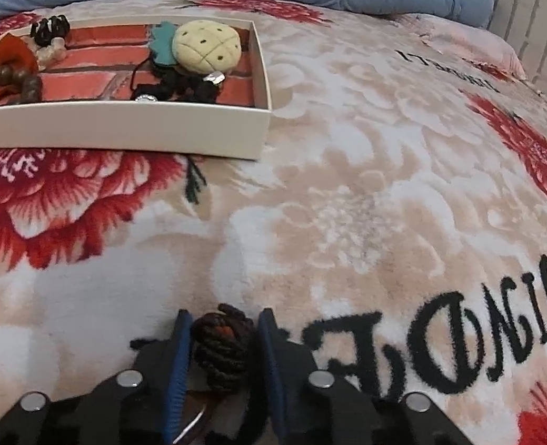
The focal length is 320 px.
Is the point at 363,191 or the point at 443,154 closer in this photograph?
the point at 363,191

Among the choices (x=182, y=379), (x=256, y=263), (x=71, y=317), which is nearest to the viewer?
(x=182, y=379)

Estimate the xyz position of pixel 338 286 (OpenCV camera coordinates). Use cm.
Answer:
(3.0, 2.8, 14.4)

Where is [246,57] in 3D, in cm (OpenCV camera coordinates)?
(-2.4, -17.8, 31.7)

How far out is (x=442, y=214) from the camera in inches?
7.41

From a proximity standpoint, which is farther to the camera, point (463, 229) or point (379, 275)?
point (463, 229)

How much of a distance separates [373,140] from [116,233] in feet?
0.612

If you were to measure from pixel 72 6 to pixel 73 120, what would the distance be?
600mm

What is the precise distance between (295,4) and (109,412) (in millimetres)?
789

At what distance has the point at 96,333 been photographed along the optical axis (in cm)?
10.6

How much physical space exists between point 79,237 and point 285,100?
19.0 cm

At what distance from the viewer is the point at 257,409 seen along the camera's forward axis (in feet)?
0.330

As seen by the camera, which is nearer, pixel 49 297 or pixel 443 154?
pixel 49 297

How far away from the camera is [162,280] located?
130 mm

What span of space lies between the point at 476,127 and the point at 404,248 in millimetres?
260

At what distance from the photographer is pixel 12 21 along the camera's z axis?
16.35 inches

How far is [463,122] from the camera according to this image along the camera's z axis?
1.016 feet

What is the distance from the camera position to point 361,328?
130 millimetres

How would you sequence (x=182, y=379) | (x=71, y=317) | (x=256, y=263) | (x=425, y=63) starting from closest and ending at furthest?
(x=182, y=379) → (x=71, y=317) → (x=256, y=263) → (x=425, y=63)

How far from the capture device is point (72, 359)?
9.6cm

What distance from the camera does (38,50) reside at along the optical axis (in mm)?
255

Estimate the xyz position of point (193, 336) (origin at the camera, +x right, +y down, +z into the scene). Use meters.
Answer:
(-0.027, 0.040, 0.105)

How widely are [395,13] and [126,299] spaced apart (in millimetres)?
920
